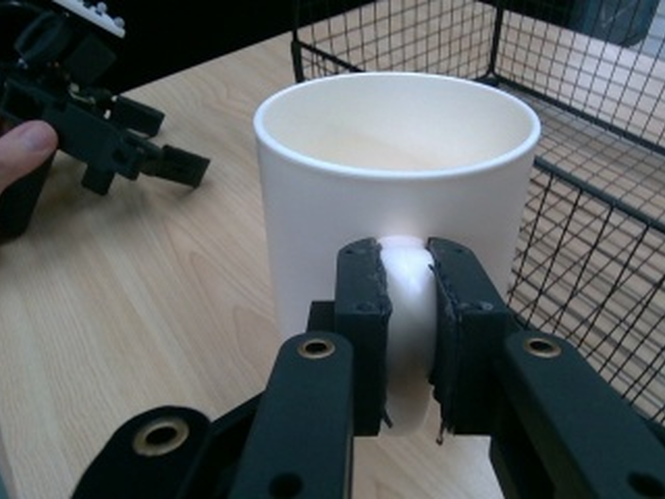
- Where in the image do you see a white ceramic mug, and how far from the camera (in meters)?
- <397, 196>, 0.091m
